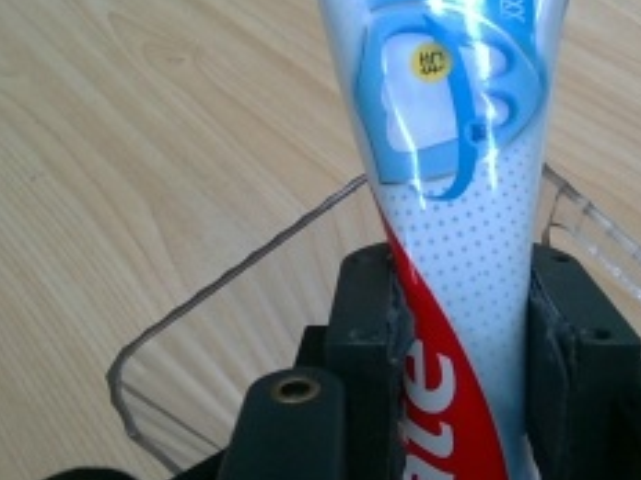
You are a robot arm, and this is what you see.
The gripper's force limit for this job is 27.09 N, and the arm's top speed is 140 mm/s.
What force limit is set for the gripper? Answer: 27.09 N
From the camera, how far is the toothpaste tube at (446, 205)? Answer: Approximately 0.079 m
What distance is there between the surface at (17, 249) and the surface at (567, 219)? Answer: Approximately 0.232 m
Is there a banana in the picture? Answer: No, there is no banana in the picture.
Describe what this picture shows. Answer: A dark gripper holds a blue, white and red tube above a clear ridged container on a light wood-grain surface.
Is the surface at (540, 302) in front of the surface at (169, 387), as seen from the camera? Yes or no? Answer: Yes
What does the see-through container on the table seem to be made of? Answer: It seems to be made of clear plastic or glass.
